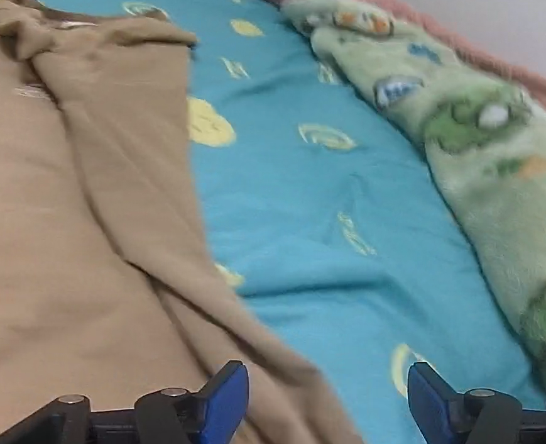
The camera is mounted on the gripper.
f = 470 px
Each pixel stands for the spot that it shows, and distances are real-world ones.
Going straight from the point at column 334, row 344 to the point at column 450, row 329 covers 12.5 cm.
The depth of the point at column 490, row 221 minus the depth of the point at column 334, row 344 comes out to 16.0 cm.
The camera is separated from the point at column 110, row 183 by 29.8 cm.
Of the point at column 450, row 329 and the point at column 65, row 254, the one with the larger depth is the point at column 450, row 329.
